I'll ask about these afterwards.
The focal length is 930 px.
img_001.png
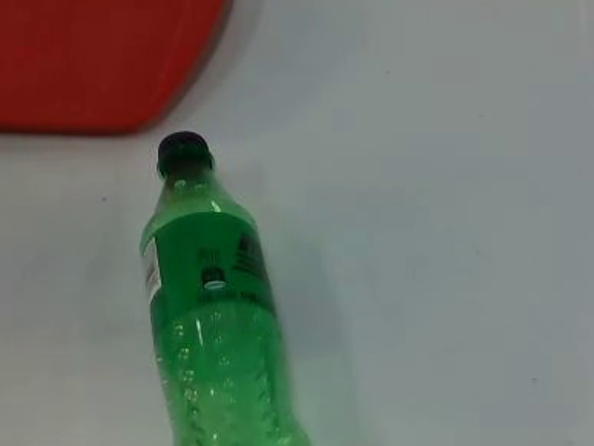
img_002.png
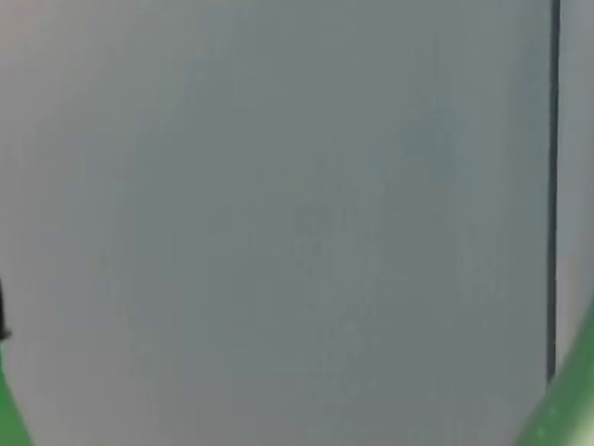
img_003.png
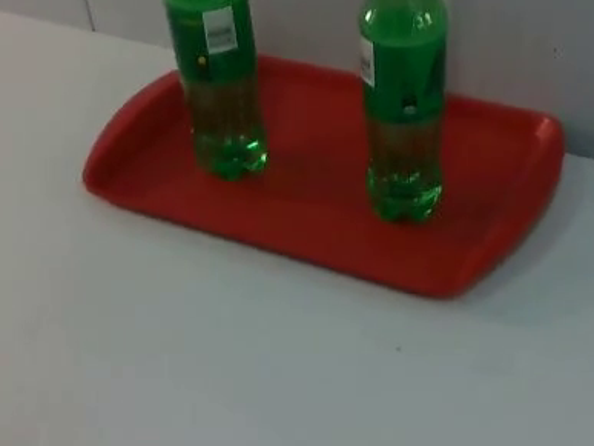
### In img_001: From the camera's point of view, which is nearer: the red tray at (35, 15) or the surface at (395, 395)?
surface at (395, 395)

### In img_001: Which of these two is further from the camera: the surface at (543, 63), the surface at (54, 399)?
surface at (543, 63)

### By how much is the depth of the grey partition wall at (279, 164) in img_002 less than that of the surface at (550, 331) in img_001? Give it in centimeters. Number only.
6.6

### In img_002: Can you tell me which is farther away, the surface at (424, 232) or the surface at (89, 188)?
surface at (89, 188)

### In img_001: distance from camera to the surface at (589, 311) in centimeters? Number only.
47.8

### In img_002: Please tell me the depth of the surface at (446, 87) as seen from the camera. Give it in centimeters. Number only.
37.9

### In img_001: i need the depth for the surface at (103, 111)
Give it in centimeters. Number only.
62.1

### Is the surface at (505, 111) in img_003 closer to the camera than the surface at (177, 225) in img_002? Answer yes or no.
no

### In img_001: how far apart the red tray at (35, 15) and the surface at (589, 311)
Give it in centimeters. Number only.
45.0

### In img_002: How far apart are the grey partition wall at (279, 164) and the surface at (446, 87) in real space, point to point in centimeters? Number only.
7.8

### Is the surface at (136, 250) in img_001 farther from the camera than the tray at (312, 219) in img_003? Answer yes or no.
no

